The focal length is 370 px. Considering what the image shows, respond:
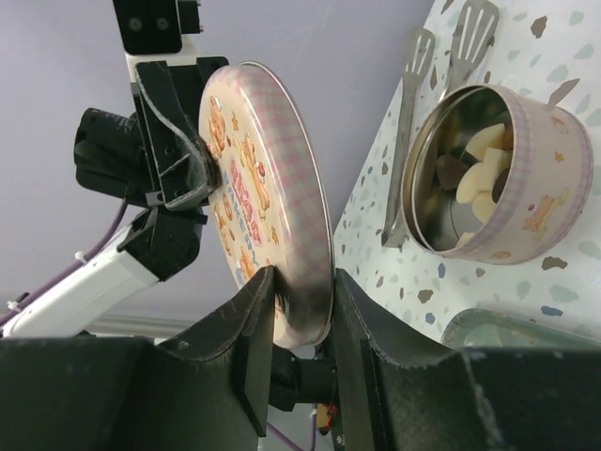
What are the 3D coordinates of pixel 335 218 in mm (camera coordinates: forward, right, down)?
(733, 55, -25)

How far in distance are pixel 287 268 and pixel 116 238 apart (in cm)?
30.9

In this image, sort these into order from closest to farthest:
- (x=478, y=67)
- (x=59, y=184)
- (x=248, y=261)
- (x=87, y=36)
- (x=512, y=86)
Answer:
(x=248, y=261) < (x=512, y=86) < (x=478, y=67) < (x=87, y=36) < (x=59, y=184)

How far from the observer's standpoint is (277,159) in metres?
0.12

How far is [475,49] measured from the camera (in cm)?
37.7

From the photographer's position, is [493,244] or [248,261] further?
[493,244]

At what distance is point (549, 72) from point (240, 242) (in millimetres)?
281

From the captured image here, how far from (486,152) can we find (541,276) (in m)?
0.11

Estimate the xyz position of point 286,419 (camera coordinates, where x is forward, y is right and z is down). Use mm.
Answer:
(703, -40, 360)

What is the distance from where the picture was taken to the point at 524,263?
0.934 ft

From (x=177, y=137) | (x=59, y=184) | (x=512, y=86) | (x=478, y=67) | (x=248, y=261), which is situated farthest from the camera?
(x=59, y=184)

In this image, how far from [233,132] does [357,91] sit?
0.48 metres

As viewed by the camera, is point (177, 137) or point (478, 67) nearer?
point (177, 137)

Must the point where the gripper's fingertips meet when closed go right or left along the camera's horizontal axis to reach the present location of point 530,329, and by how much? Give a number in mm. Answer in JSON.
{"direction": "right", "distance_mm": 156}

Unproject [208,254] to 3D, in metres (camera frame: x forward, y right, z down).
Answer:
(0.745, -0.200, 0.046)

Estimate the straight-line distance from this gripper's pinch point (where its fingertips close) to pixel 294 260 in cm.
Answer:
2.5

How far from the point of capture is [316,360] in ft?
1.82

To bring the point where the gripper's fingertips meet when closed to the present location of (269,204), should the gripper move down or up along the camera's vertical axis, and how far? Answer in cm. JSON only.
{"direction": "up", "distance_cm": 2.7}

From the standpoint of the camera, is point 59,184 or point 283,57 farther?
point 59,184

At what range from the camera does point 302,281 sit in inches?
5.05

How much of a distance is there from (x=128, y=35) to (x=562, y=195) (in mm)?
317

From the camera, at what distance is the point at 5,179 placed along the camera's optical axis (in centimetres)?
59.0

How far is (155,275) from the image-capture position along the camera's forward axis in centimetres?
37.7

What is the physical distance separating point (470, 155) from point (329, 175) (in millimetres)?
365

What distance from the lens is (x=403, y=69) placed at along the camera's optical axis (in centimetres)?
45.7

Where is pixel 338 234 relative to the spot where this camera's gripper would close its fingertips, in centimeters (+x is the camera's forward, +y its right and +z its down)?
(51.3, 5.6, -1.2)

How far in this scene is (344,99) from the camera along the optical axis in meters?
0.59
